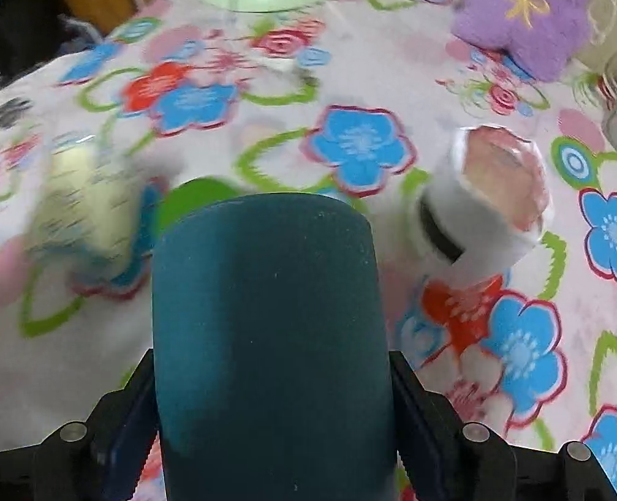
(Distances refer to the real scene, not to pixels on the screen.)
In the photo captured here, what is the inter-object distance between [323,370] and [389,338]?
13.6cm

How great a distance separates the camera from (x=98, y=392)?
19.1 centimetres

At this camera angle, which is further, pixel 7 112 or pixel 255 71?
pixel 7 112

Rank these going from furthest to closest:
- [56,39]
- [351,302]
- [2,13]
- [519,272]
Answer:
[56,39] → [2,13] → [519,272] → [351,302]

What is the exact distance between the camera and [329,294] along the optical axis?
82 millimetres

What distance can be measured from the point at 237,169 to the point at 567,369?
0.26m

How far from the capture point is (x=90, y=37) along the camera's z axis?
685mm

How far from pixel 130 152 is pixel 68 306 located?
0.13m

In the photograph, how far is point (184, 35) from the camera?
0.33 meters

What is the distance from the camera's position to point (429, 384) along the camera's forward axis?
7.54 inches

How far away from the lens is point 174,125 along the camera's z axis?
0.27 metres

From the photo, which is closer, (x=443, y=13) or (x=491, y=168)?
(x=491, y=168)

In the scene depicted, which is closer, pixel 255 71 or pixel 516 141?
pixel 516 141

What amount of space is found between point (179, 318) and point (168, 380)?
0.052 ft

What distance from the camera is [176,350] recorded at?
8.2 cm

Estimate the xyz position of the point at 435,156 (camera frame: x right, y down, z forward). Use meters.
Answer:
(0.091, -0.067, 0.253)

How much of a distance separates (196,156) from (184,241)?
189 millimetres

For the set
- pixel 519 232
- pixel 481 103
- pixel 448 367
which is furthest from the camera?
pixel 481 103

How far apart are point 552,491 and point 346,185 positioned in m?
0.21

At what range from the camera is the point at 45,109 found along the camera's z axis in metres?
0.29

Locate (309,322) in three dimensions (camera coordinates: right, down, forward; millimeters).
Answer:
(0, 15, 79)

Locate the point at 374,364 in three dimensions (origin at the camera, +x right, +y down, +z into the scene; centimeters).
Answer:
(1.6, 2.6, 8.4)

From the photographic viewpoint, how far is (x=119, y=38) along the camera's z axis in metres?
0.34
